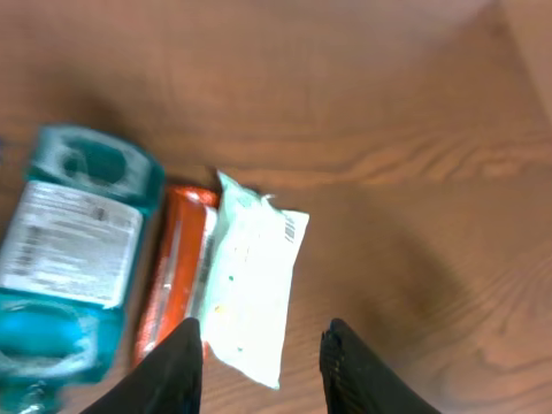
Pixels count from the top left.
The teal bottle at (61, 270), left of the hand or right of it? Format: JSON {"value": "left"}
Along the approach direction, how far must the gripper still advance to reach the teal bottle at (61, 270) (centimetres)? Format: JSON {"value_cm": 7.5}
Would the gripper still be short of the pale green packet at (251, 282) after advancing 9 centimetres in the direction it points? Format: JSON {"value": true}
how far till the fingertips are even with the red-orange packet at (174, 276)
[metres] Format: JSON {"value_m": 0.105}
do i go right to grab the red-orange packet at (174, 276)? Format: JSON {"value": false}
